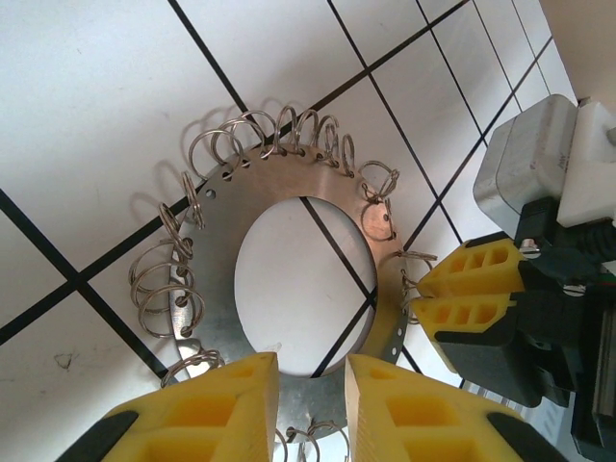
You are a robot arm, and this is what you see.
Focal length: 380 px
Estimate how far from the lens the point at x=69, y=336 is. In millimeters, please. I'd estimate 123 millimeters.
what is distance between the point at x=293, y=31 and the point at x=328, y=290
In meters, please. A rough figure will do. I get 0.14 meters.
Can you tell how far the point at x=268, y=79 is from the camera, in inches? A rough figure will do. Estimated at 7 inches.
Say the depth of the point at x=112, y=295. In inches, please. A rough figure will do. I'd say 5 inches.
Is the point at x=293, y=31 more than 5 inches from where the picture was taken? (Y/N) Y
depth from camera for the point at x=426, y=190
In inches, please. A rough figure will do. 10 inches.
